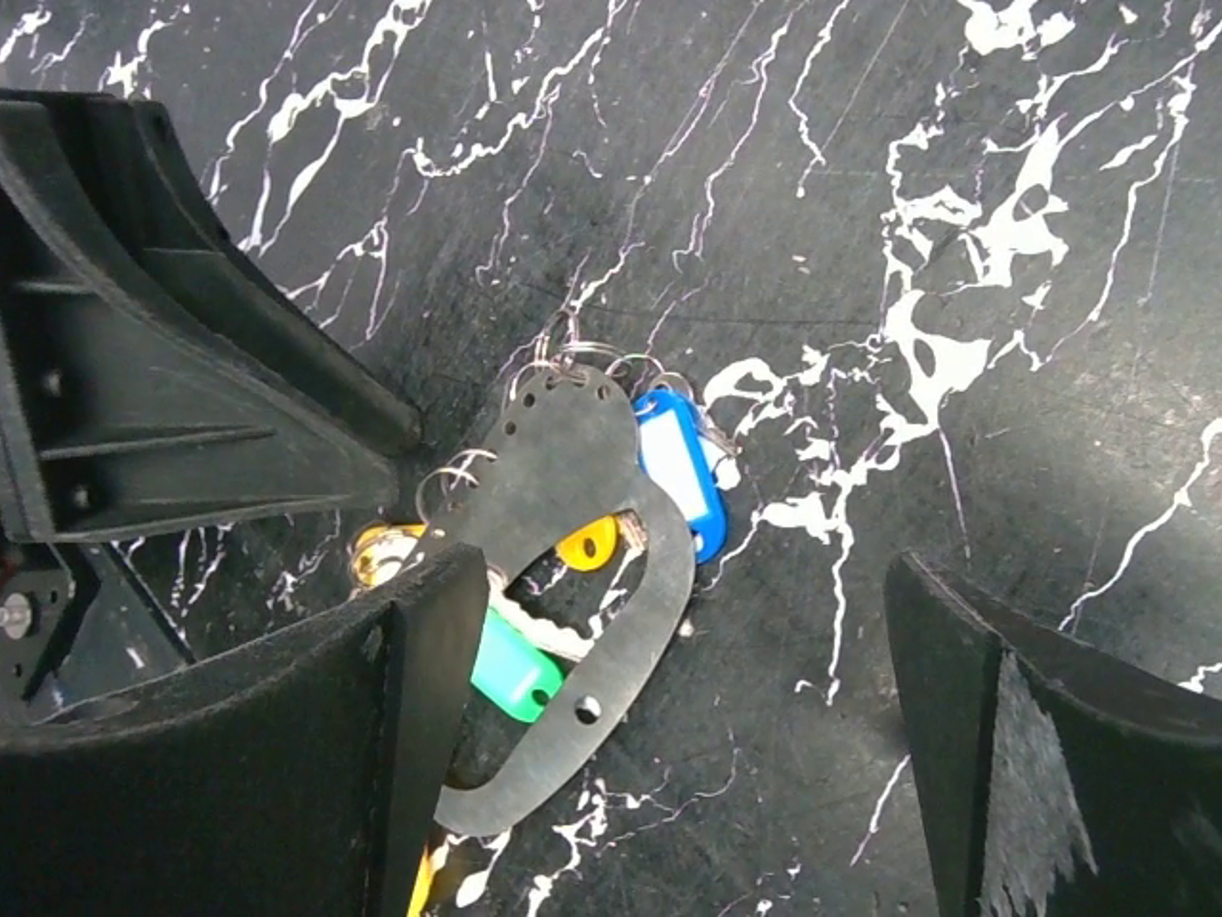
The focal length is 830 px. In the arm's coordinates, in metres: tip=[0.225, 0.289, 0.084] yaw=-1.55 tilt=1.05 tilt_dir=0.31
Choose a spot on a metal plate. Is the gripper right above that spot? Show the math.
Metal plate: pixel (564, 478)
Going straight down, the gripper lands at: (812, 562)
Error right in the image ≈ -0.075 m
Error up in the image ≈ 0.025 m
Image right, in the arm's axes = (cos(yaw), sin(yaw)) = (cos(-1.55), sin(-1.55)) = (0.021, -1.000)
Image up, in the arm's axes = (-sin(yaw), cos(yaw)) = (1.000, 0.021)
Move = error right * image right + error up * image up = -0.075 * (0.021, -1.000) + 0.025 * (1.000, 0.021) = (0.023, 0.076) m
New position = tip + move = (0.225, 0.289) + (0.023, 0.076) = (0.248, 0.365) m
Length of the move = sqrt(0.023^2 + 0.076^2) = 0.079 m
Lined up (within 0.02 m)? 0.079 >= 0.02, so no
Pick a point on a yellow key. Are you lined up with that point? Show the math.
Yellow key: pixel (585, 549)
Going straight down, the gripper lands at: (812, 562)
Error right in the image ≈ -0.067 m
Error up in the image ≈ 0.003 m
Image right, in the arm's axes = (cos(yaw), sin(yaw)) = (cos(-1.55), sin(-1.55)) = (0.021, -1.000)
Image up, in the arm's axes = (-sin(yaw), cos(yaw)) = (1.000, 0.021)
Move = error right * image right + error up * image up = -0.067 * (0.021, -1.000) + 0.003 * (1.000, 0.021) = (0.002, 0.067) m
New position = tip + move = (0.225, 0.289) + (0.002, 0.067) = (0.227, 0.356) m
Length of the move = sqrt(0.002^2 + 0.067^2) = 0.067 m
Lined up (within 0.02 m)? 0.067 >= 0.02, so no
